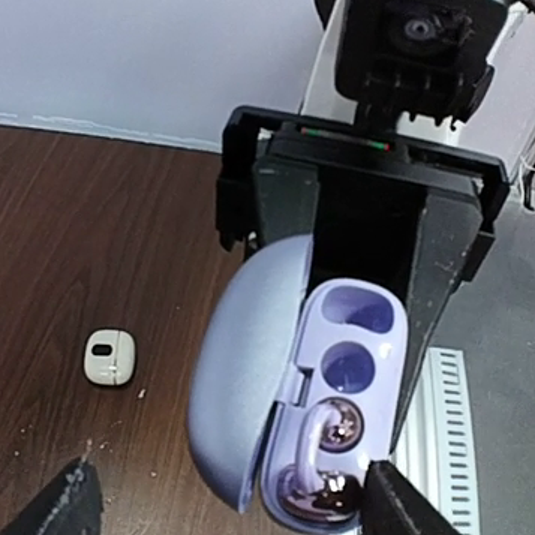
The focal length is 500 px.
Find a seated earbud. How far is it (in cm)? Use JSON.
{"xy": [328, 496], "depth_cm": 9.3}
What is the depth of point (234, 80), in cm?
67.4
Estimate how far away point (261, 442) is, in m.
0.094
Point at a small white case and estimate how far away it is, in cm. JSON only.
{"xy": [111, 357], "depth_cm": 42.8}
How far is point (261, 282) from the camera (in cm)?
10.6
